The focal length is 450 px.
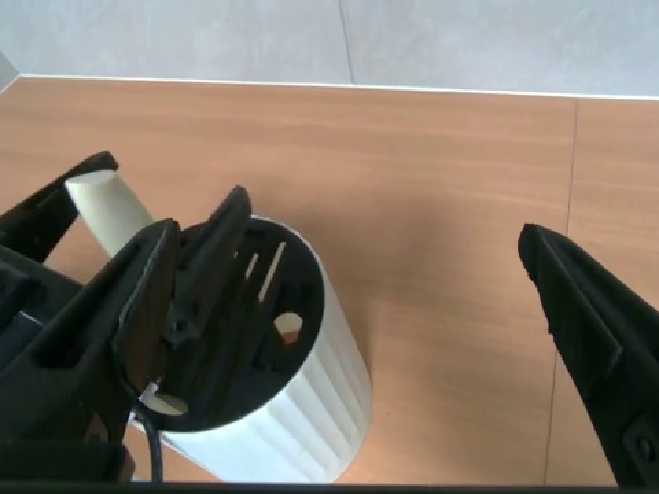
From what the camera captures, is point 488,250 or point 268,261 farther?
point 488,250

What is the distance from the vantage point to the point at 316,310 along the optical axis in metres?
0.277

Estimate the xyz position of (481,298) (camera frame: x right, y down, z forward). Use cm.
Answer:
(16.3, 5.6, 48.8)

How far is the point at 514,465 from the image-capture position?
1.255 ft

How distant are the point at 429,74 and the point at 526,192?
23.4cm

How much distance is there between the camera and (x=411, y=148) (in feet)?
2.141

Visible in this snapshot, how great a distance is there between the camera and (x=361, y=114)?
27.93 inches

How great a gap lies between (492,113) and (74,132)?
29.90 inches

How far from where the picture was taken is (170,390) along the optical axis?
0.256m

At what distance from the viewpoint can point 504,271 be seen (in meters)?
0.504

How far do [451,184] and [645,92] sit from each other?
0.918ft

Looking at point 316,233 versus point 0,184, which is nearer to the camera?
point 316,233

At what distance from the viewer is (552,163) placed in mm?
592

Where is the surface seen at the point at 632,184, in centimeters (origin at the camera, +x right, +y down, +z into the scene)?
(36.7, -7.6, 55.0)

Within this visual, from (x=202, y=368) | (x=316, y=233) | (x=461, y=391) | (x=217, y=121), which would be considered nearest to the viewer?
(x=202, y=368)

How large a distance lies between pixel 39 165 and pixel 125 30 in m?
0.296

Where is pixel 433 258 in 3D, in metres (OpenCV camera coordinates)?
(0.121, 0.014, 0.530)

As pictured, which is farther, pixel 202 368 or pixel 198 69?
pixel 198 69

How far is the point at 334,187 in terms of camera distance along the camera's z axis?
2.092ft

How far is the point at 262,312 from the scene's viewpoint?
28.3cm

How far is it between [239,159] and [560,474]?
0.583 m

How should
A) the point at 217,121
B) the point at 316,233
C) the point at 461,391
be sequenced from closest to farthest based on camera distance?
1. the point at 461,391
2. the point at 316,233
3. the point at 217,121

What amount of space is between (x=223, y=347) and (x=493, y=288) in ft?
1.079
